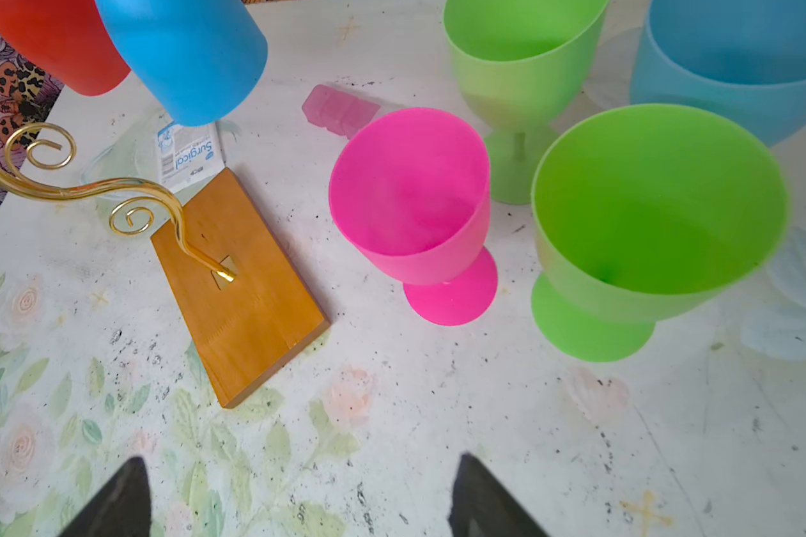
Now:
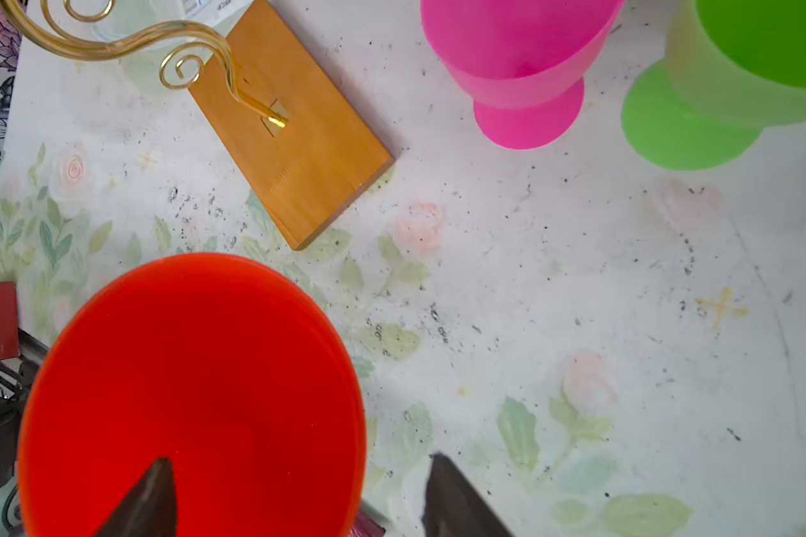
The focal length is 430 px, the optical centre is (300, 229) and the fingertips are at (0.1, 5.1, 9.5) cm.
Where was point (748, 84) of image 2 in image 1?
[591, 280]
